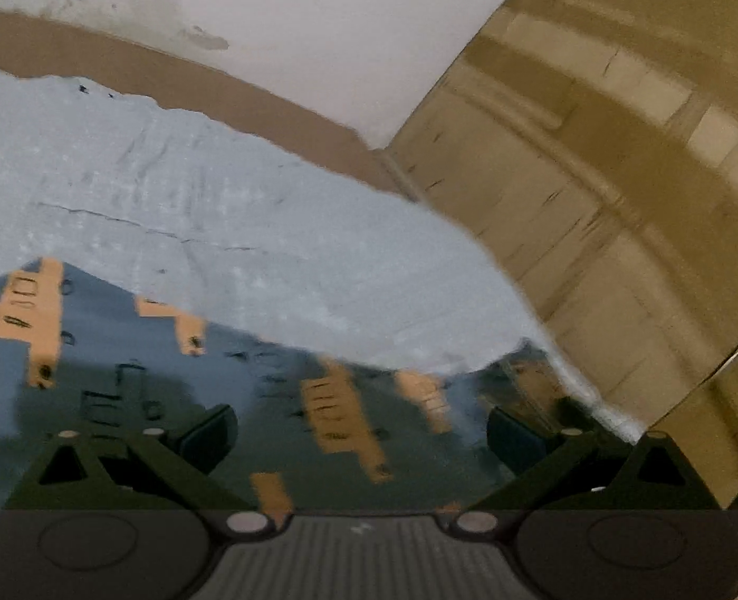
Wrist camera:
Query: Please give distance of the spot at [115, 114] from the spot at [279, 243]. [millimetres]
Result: 280mm.
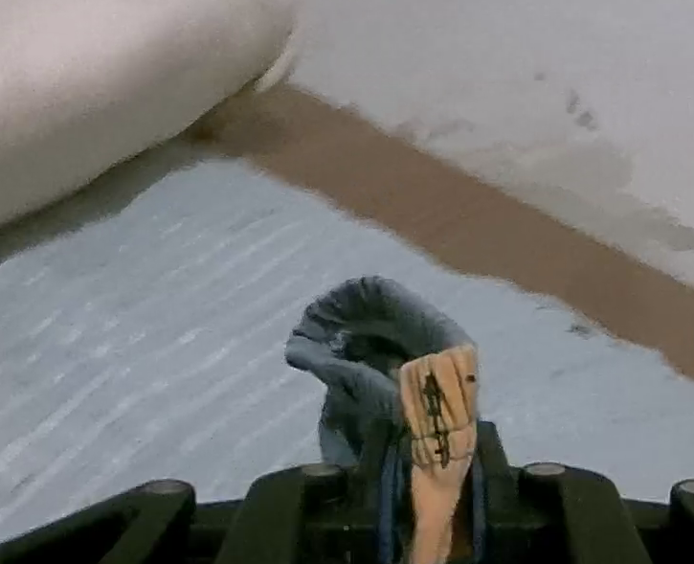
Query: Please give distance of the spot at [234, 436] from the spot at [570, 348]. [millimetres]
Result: 349mm.
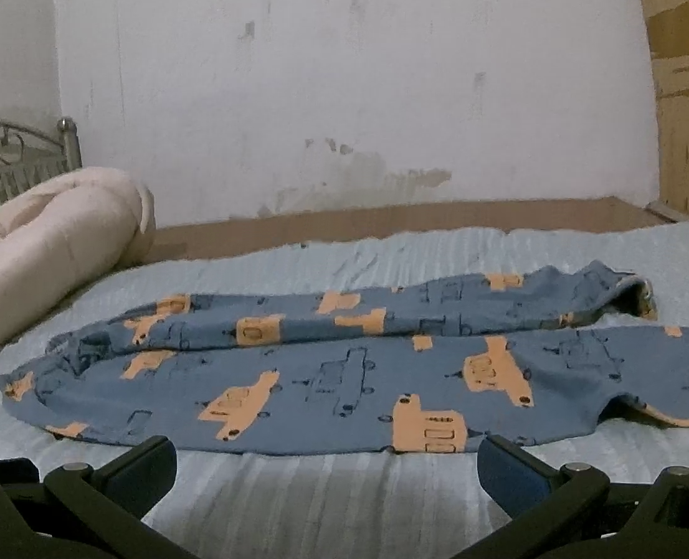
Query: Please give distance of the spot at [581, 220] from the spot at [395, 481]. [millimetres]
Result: 1004mm.
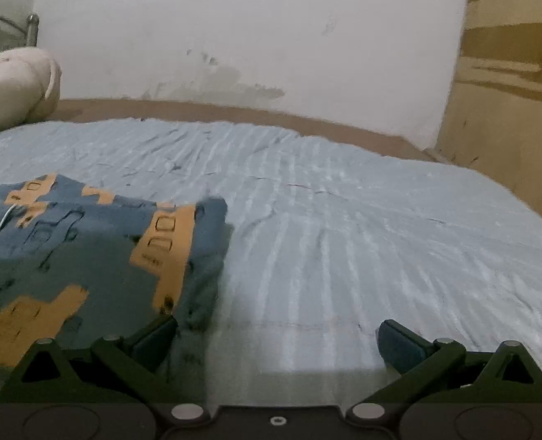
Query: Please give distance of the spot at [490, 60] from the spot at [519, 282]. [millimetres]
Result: 1029mm.
